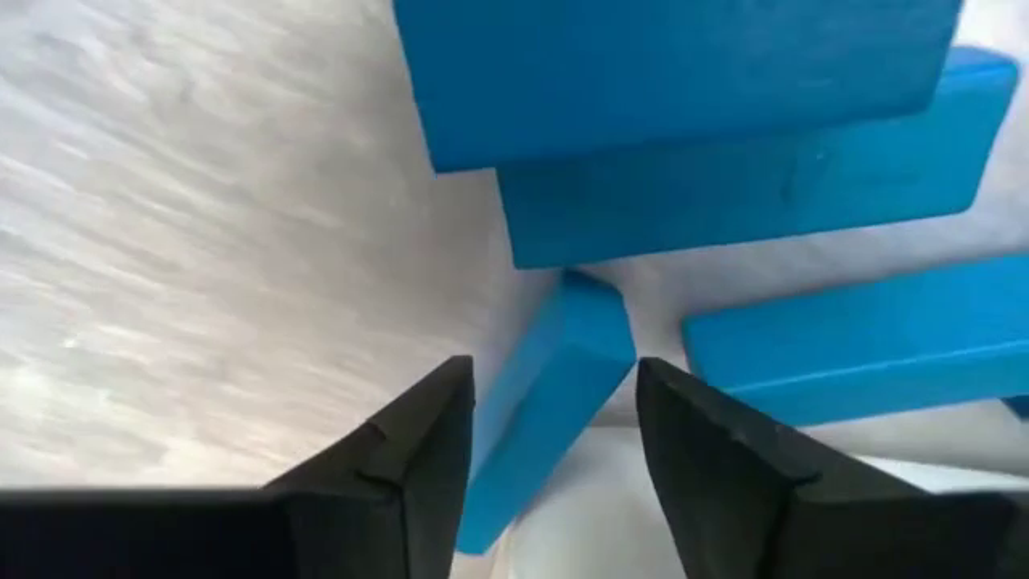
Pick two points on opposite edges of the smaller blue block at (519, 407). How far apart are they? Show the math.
Physical size ≈ 2.3 cm
Opposite edges: (490, 386), (571, 445)
Apparent size = √((571 − 490)² + (445 − 386)²) = 100 px
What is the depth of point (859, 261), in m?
0.106
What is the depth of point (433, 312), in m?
0.119
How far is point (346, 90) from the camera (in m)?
0.091
